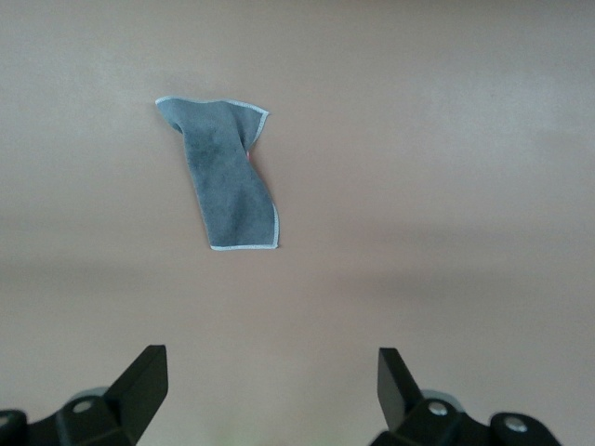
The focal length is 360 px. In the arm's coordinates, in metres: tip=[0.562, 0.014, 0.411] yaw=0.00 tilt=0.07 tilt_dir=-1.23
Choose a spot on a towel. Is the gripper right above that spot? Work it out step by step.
Towel: pixel (219, 130)
Going straight down, the gripper lands at: (283, 213)
Gap right in the image ≈ -0.088 m
Gap up in the image ≈ 0.127 m
Image right, in the arm's axes = (cos(yaw), sin(yaw)) = (cos(0.00), sin(0.00)) = (1.000, 0.000)
Image up, in the arm's axes = (-sin(yaw), cos(yaw)) = (0.000, 1.000)
Move = gap right × image right + gap up × image up = -0.088 × (1.000, 0.000) + 0.127 × (0.000, 1.000) = (-0.088, 0.127) m
Goal = tip + move = (0.562, 0.014) + (-0.088, 0.127) = (0.474, 0.141) m
Length of the move = √((-0.088)² + 0.127²) = 0.155 m
Lined up (within 0.02 m)? 0.155 ≥ 0.02, so no
